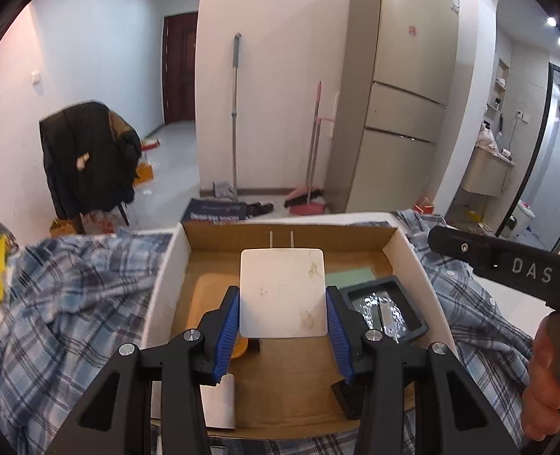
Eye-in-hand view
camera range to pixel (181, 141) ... 109.5 inches
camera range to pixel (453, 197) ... 56.7 inches
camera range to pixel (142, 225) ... 55.3 inches
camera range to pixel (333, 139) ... 58.2 inches
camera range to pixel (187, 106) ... 135.4 inches
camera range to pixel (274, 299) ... 4.5 inches
